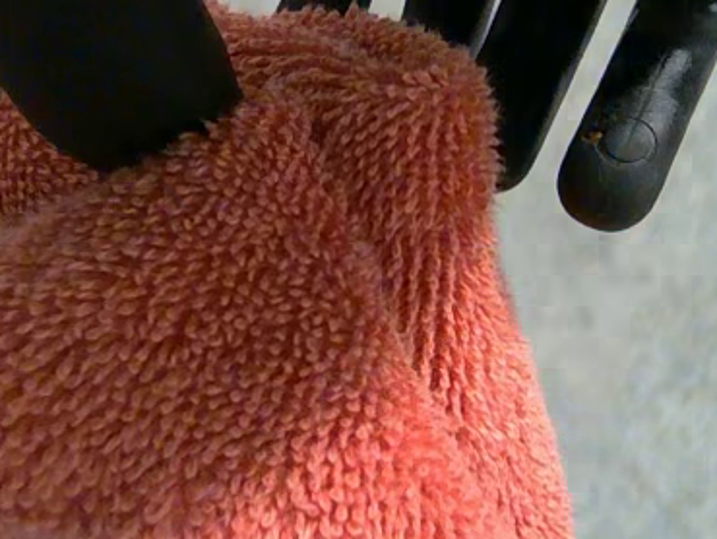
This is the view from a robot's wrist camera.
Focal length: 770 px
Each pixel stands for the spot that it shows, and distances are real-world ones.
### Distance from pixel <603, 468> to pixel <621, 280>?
It's about 15.0 cm.

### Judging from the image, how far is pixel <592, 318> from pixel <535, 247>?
Roughly 7.4 cm in a straight line.

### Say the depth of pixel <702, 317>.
The depth is 59.7 cm.

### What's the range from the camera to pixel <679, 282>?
Its depth is about 60.4 cm.

